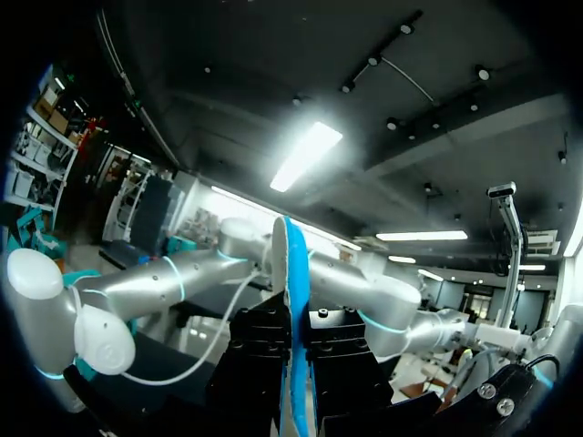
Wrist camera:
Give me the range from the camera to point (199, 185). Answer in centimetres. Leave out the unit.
516
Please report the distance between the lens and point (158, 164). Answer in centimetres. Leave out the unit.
437
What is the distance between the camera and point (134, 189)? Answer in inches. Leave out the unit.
140
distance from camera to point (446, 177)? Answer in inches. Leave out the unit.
88
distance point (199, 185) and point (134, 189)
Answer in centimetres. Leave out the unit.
206
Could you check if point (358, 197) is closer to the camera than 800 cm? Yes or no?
Yes.
